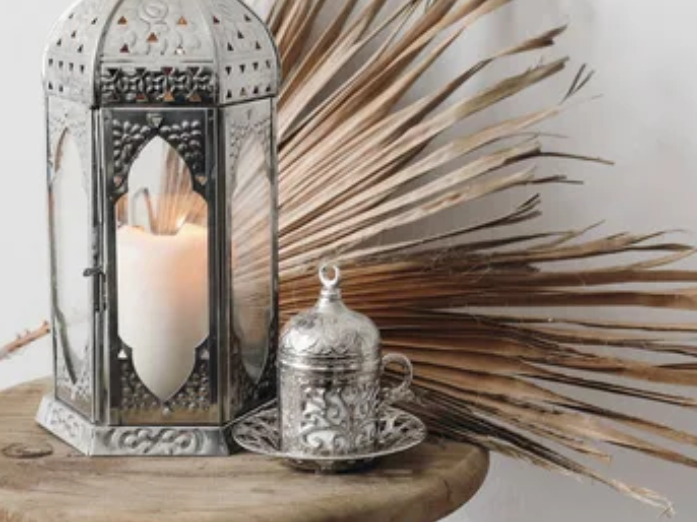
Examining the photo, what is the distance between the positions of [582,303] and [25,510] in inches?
17.6

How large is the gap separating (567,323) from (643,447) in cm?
26

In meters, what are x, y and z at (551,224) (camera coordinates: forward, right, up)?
(1.38, 0.18, 0.03)

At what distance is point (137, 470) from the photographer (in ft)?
3.63

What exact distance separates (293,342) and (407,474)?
12 centimetres

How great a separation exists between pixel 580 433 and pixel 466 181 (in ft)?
1.04

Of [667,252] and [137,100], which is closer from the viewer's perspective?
[137,100]

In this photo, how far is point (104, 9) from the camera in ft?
3.61

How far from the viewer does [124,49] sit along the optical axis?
109 cm

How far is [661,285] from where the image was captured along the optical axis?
4.40 ft

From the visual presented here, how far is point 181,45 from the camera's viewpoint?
109cm

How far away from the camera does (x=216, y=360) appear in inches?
44.4

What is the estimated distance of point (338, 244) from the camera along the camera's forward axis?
1.29 meters

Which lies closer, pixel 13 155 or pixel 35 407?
pixel 35 407

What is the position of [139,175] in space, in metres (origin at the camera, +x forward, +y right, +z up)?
(1.11, -0.15, 0.06)

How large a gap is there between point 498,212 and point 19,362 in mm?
495

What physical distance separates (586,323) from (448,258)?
0.13 m

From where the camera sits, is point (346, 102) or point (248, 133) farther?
point (346, 102)

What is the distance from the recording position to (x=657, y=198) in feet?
4.44

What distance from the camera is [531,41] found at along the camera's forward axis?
48.7 inches

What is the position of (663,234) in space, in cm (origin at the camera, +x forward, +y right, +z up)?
(134, 28, 2)
